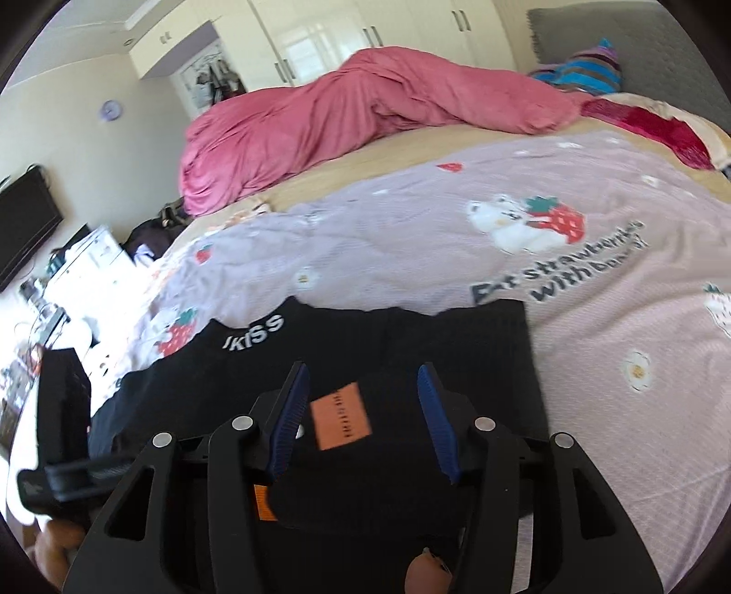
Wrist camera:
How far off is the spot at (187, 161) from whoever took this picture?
Roughly 104.2 centimeters
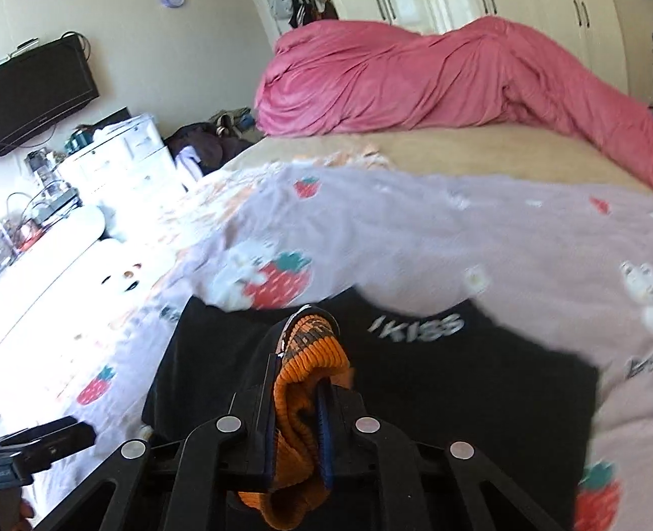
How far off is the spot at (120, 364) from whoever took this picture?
Roughly 34.4 centimeters
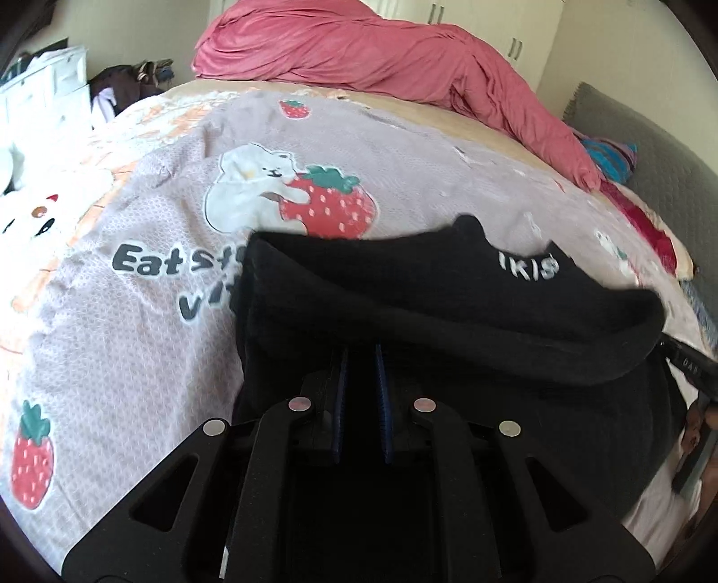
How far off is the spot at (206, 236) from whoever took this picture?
Roughly 16.4 centimeters
